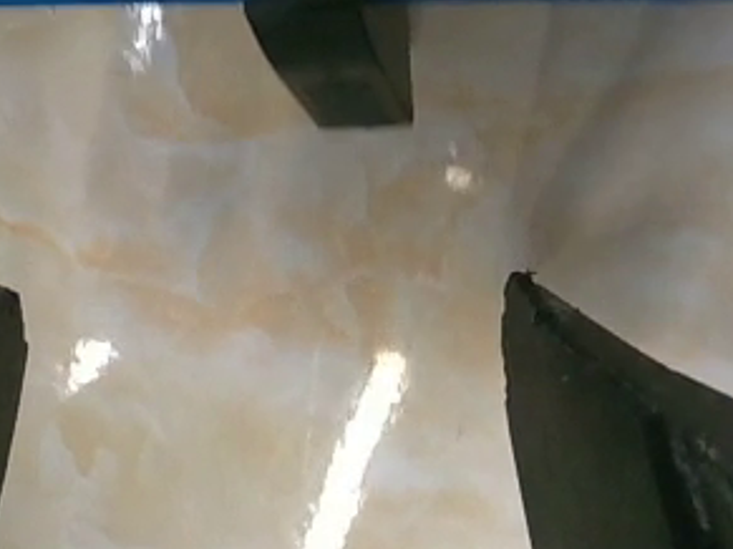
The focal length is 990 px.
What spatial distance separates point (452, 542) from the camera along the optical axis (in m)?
0.193

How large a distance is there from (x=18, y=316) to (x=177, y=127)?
0.129ft

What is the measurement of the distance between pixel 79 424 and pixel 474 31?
0.120m

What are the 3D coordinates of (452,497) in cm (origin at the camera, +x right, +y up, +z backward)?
(1.5, -4.0, -18.6)

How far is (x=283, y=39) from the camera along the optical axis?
0.357ft

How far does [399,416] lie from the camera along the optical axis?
7.04 inches

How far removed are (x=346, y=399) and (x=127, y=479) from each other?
0.194 ft

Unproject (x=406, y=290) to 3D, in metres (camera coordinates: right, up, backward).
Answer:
(0.006, -0.002, -0.163)

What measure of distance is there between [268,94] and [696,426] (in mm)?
83

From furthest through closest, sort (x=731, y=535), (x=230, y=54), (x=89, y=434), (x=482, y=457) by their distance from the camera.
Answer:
(x=89, y=434)
(x=482, y=457)
(x=230, y=54)
(x=731, y=535)

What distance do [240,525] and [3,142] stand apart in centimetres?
9.2

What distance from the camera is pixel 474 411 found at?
174 millimetres

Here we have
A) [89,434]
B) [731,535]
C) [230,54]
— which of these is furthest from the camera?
[89,434]

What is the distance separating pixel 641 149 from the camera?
0.140 m

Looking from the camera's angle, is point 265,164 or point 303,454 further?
point 303,454

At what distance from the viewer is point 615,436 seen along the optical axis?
4.06 inches

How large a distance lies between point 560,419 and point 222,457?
9.3 centimetres

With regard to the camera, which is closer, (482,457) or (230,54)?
(230,54)

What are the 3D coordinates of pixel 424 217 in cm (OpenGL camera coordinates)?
(0.9, 0.9, -15.5)

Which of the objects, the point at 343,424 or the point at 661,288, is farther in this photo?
the point at 343,424

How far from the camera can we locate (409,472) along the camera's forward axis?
0.607 feet

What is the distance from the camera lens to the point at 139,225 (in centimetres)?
17.1

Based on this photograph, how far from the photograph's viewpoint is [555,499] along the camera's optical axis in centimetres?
12.6
